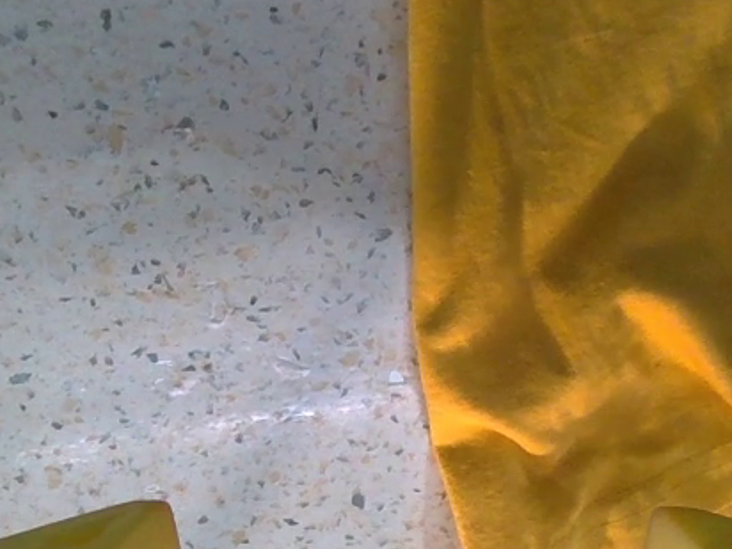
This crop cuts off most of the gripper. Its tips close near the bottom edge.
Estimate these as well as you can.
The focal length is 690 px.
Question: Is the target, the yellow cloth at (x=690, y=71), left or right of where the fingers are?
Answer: Right.

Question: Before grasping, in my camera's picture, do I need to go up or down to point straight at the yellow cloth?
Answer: Up.

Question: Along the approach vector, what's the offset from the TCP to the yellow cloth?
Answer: 11.7 centimetres.

